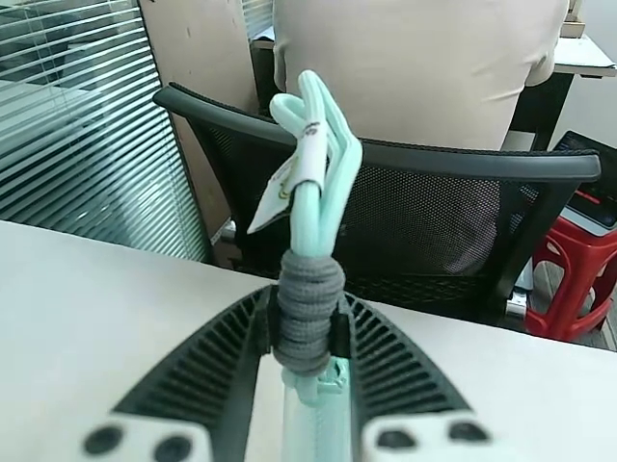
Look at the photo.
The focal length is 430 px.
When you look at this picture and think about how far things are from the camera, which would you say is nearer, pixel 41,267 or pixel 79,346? pixel 79,346
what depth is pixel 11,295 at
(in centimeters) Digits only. 49.5
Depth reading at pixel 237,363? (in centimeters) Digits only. 10.2
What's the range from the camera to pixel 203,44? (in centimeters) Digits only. 112.0
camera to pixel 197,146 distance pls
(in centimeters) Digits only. 117.9
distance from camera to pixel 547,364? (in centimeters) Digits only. 43.3
